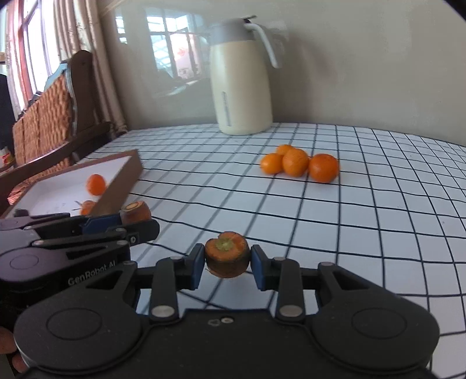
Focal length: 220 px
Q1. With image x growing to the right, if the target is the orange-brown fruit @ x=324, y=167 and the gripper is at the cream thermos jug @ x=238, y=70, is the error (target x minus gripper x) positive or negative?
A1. Positive.

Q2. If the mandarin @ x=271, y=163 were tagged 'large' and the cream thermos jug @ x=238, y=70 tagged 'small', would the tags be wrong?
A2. Yes.

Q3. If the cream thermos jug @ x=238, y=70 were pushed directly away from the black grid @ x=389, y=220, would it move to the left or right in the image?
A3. Left.

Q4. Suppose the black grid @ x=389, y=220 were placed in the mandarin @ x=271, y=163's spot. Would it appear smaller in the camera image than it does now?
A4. Yes.

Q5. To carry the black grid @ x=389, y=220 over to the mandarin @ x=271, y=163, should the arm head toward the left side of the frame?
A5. Yes.

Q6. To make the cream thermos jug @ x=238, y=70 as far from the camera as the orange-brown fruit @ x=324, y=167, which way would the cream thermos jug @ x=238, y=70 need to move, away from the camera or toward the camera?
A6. Toward the camera.

